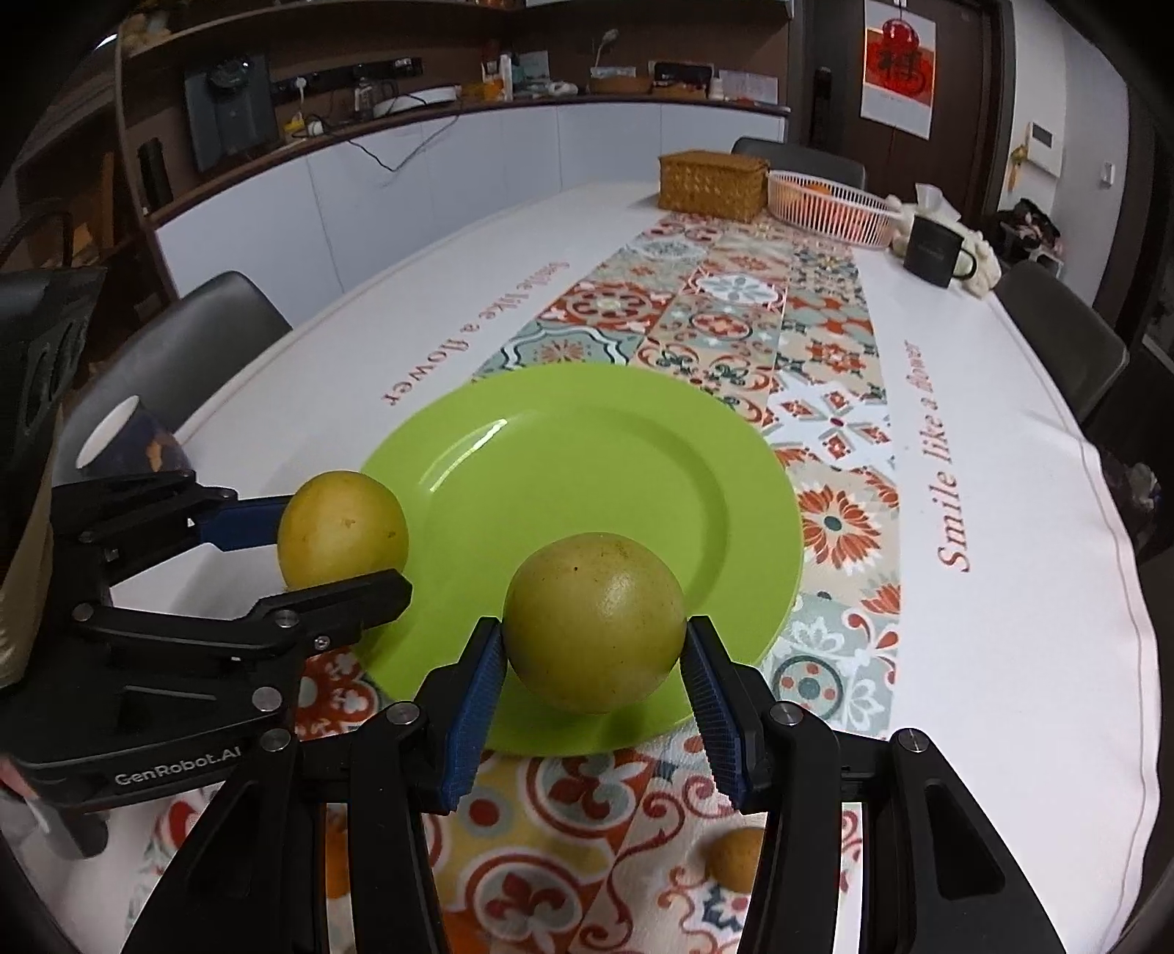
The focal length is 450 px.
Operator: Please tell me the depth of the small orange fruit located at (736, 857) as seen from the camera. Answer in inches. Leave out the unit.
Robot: 4.2
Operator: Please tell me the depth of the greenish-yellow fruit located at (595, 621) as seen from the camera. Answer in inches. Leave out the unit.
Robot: 3.8
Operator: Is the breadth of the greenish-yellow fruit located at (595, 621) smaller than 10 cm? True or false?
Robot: True
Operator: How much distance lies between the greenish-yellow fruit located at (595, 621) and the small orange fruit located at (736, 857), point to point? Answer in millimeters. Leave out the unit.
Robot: 98
